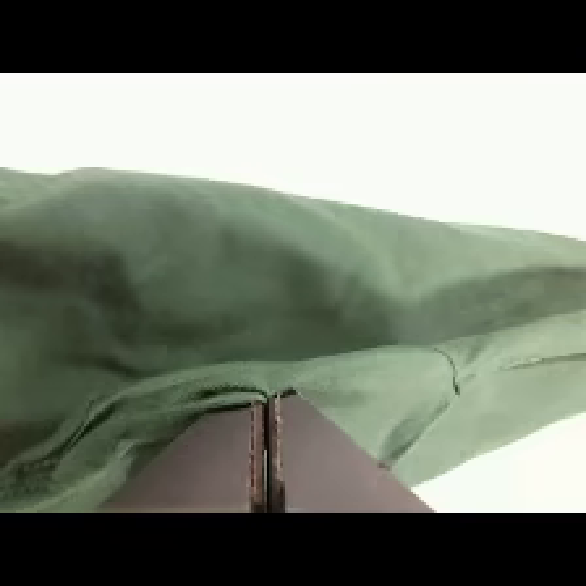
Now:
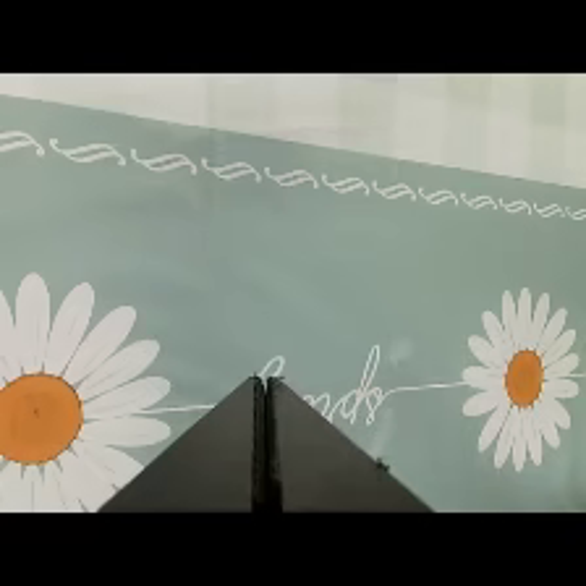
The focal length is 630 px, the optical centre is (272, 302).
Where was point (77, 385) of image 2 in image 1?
out of view
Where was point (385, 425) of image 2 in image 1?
out of view
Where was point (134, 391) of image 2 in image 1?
out of view
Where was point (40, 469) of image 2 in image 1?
out of view
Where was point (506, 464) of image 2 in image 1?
out of view
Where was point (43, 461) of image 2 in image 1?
out of view
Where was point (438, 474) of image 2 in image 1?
out of view
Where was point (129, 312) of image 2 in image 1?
out of view
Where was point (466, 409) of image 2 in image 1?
out of view
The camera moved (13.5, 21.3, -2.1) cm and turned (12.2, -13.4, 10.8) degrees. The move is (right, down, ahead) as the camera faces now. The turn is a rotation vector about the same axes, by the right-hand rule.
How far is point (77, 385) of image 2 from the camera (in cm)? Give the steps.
In image 1: out of view, so can't triangulate
Depth: about 26.8 cm
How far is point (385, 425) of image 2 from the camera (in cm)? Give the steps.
In image 1: out of view, so can't triangulate
Depth: about 35.8 cm
